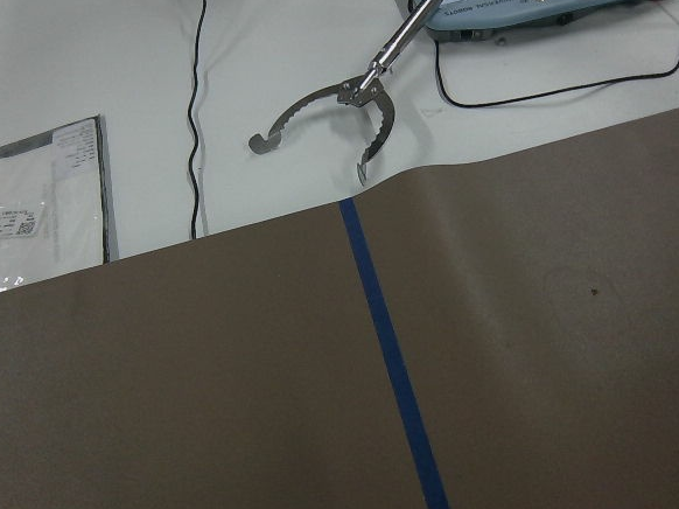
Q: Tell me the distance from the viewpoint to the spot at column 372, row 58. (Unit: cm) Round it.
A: 63
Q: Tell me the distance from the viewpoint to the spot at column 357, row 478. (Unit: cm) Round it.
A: 27
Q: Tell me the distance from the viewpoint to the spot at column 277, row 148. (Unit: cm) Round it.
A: 57
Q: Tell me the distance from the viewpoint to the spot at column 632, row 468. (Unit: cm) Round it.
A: 25
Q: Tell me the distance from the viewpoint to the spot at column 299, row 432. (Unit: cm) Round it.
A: 29
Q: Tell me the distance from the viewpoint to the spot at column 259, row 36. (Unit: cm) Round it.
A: 69
